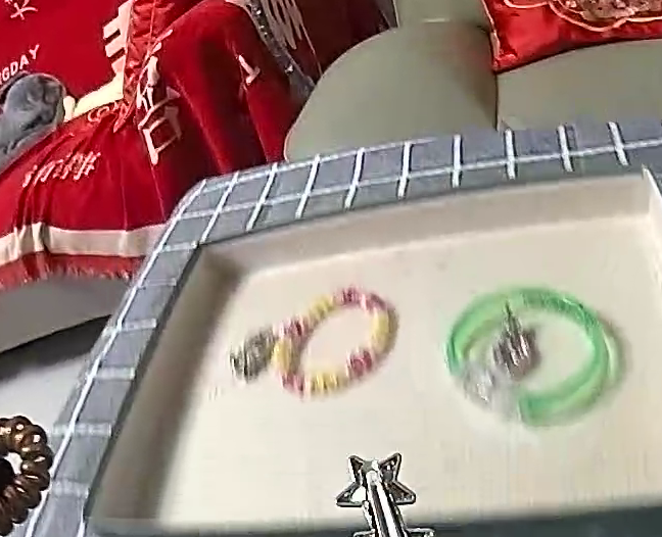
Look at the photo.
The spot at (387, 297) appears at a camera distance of 354 millimetres.
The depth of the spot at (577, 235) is 343 millimetres.
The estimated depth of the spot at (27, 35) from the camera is 1493 millimetres.
